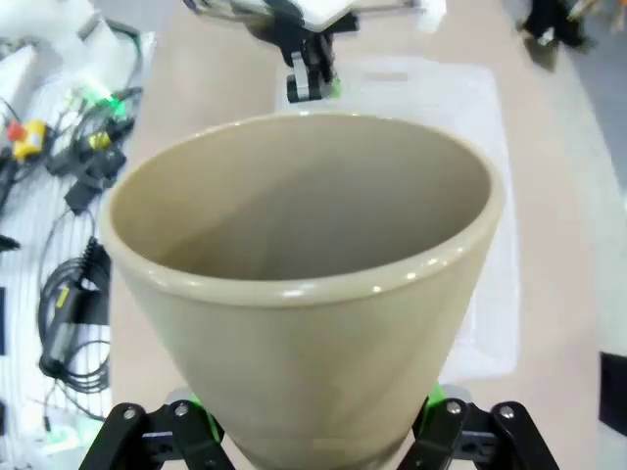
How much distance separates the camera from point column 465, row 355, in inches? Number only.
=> 13.2
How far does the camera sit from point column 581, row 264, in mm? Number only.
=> 343
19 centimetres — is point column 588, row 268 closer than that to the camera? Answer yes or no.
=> no
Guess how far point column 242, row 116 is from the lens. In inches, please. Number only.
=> 16.5
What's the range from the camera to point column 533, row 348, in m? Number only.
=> 0.329
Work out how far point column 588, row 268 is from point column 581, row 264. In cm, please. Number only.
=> 1.3
